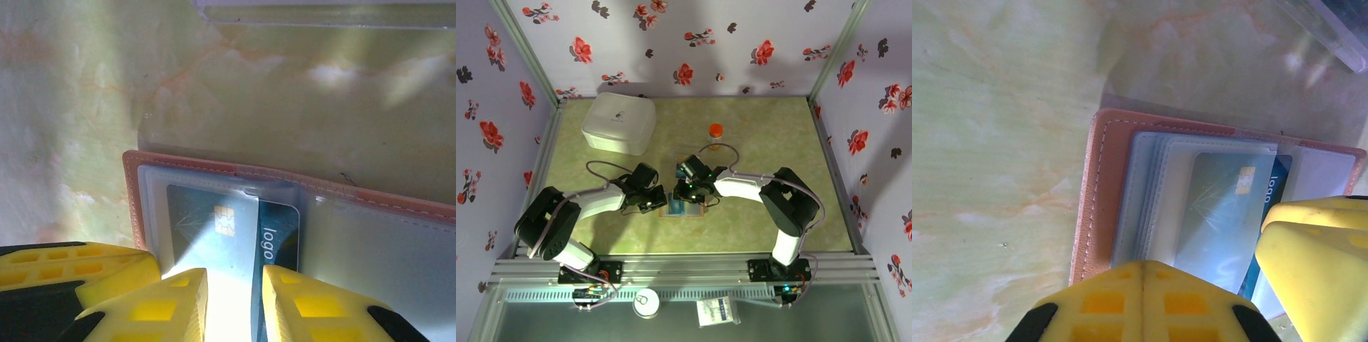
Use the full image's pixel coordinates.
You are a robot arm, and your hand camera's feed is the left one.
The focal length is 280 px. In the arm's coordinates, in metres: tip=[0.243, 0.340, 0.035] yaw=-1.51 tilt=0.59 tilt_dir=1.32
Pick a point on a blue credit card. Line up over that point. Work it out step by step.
Blue credit card: at (208, 214)
Going straight down, the gripper lands at: (247, 266)
Offset right in the picture ≈ -0.016 m
Offset up in the picture ≈ 0.017 m
Picture right, in the arm's axes = (cos(yaw), sin(yaw)) = (cos(-1.51), sin(-1.51)) = (0.061, -0.998)
Picture up, in the arm's axes = (-sin(yaw), cos(yaw)) = (0.998, 0.061)
Move = offset right × picture right + offset up × picture up = -0.016 × (0.061, -0.998) + 0.017 × (0.998, 0.061) = (0.016, 0.017) m
New position = tip + move = (0.243, 0.340) + (0.016, 0.017) = (0.259, 0.357) m
Length of the move = √(0.016² + 0.017²) = 0.023 m
Lined up to begin with (within 0.02 m)? 0.023 ≥ 0.02, so no
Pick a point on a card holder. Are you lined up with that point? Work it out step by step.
Card holder: at (133, 186)
Going straight down, the gripper lands at: (247, 266)
Offset right in the picture ≈ -0.067 m
Offset up in the picture ≈ 0.018 m
Picture right, in the arm's axes = (cos(yaw), sin(yaw)) = (cos(-1.51), sin(-1.51)) = (0.061, -0.998)
Picture up, in the arm's axes = (-sin(yaw), cos(yaw)) = (0.998, 0.061)
Move = offset right × picture right + offset up × picture up = -0.067 × (0.061, -0.998) + 0.018 × (0.998, 0.061) = (0.014, 0.068) m
New position = tip + move = (0.243, 0.340) + (0.014, 0.068) = (0.257, 0.408) m
Length of the move = √(0.014² + 0.068²) = 0.069 m
Lined up (within 0.02 m)? 0.069 ≥ 0.02, so no
